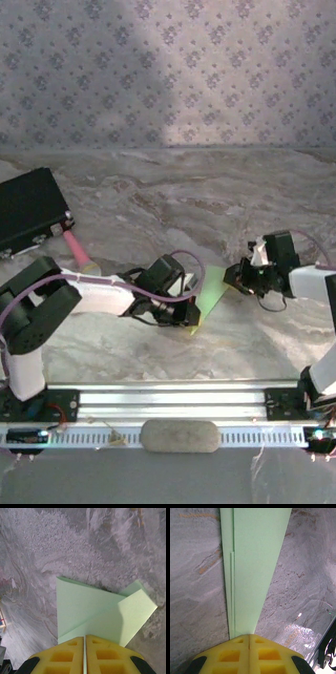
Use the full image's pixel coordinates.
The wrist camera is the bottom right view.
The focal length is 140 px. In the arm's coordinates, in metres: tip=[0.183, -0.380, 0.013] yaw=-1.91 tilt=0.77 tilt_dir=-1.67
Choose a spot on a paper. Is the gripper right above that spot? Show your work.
Paper: pixel (254, 559)
Spot straight below the gripper: (246, 641)
Error right in the image ~ 0.003 m
Error up in the image ~ 0.055 m
Image right, in the arm's axes = (cos(yaw), sin(yaw)) = (cos(-1.91), sin(-1.91)) = (-0.333, -0.943)
Image up, in the arm's axes = (-sin(yaw), cos(yaw)) = (0.943, -0.333)
Move = error right * image right + error up * image up = 0.003 * (-0.333, -0.943) + 0.055 * (0.943, -0.333) = (0.051, -0.021) m
New position = tip + move = (0.183, -0.380) + (0.051, -0.021) = (0.234, -0.401) m
Length of the move = sqrt(0.051**2 + (-0.021)**2) = 0.055 m
Lined up (within 0.02 m)? 0.055 >= 0.02, so no
